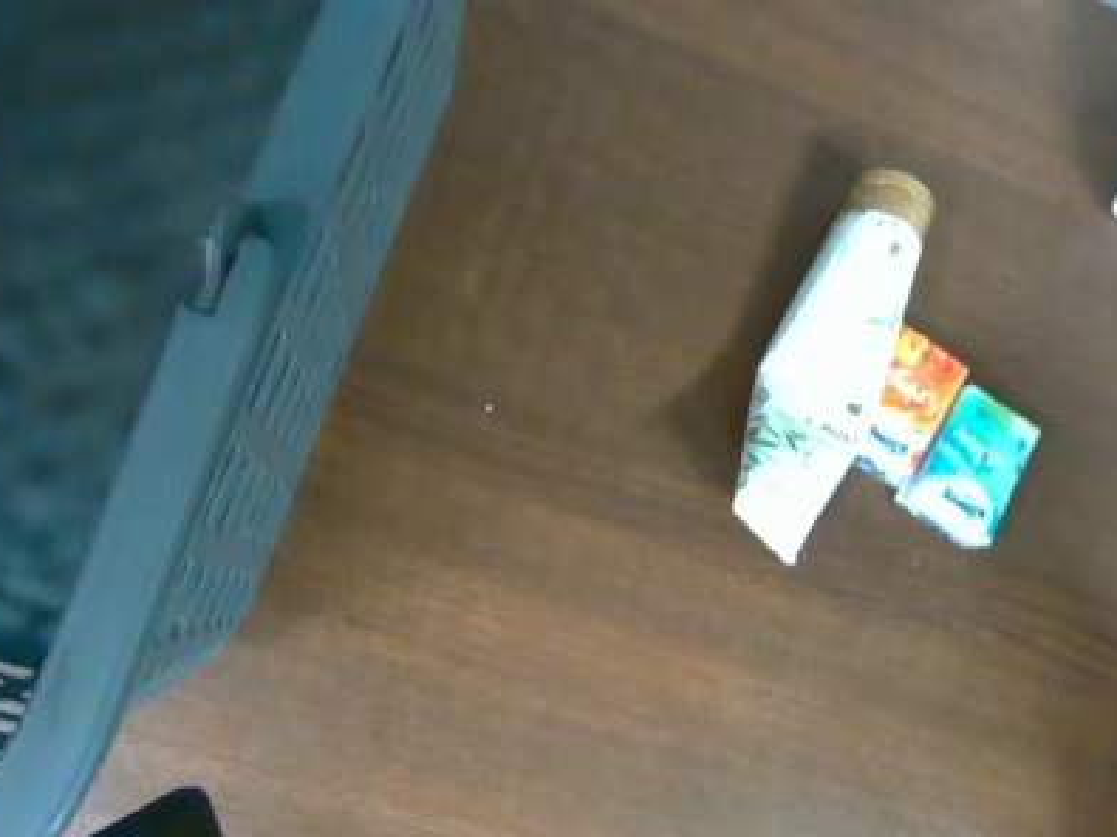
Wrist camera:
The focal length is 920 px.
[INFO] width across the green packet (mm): 50
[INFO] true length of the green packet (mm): 78
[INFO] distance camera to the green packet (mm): 487
